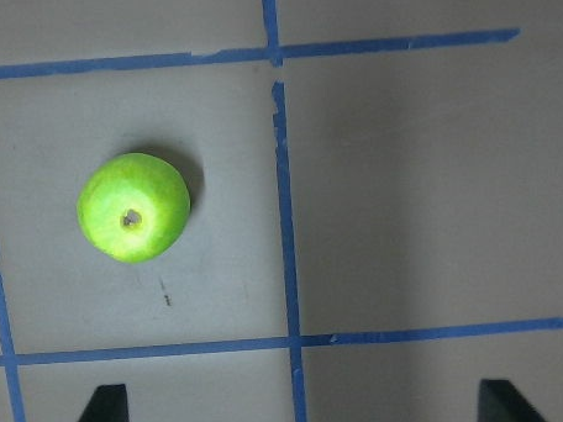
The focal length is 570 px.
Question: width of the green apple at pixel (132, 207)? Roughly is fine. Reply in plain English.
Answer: Roughly 77 mm.

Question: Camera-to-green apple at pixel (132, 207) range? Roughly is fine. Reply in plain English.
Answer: Maybe 389 mm.

